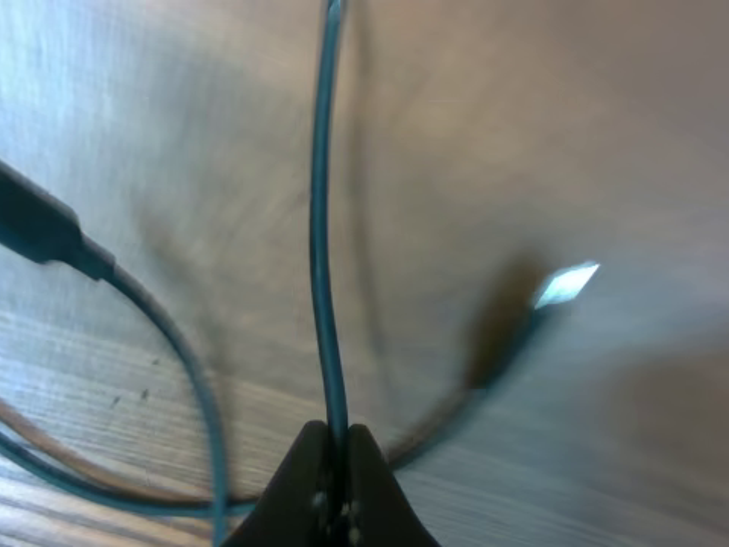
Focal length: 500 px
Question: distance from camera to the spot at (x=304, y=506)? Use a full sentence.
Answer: The spot at (x=304, y=506) lies at roughly 2.4 in from the camera.

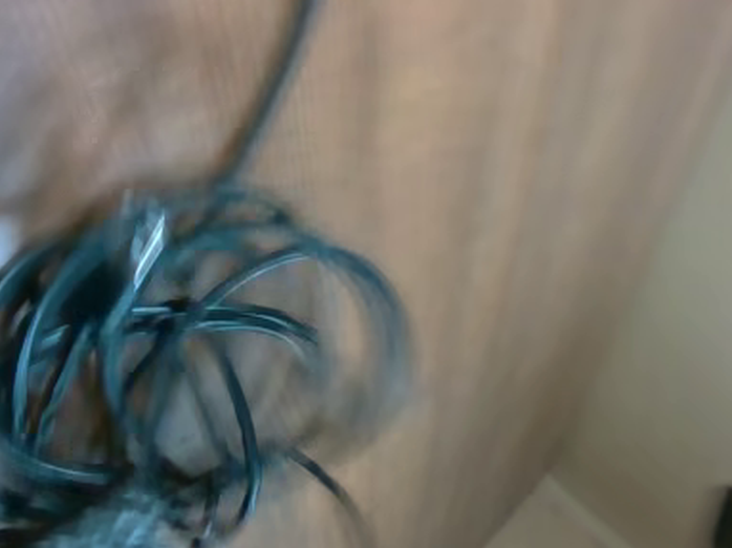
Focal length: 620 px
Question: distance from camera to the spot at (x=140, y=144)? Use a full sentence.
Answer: The spot at (x=140, y=144) lies at roughly 5.8 in from the camera.

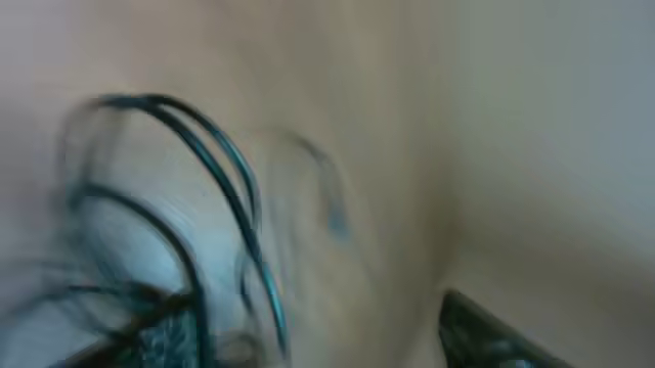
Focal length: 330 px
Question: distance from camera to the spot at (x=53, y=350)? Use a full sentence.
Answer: The spot at (x=53, y=350) lies at roughly 7.0 in from the camera.

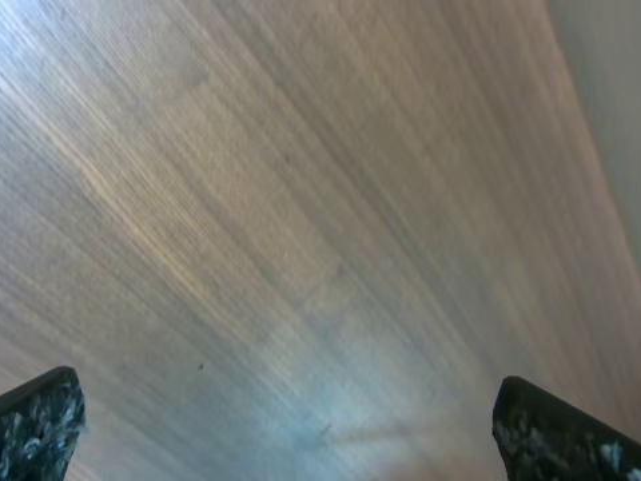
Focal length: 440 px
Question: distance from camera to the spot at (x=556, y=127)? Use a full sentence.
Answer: The spot at (x=556, y=127) lies at roughly 16.4 in from the camera.

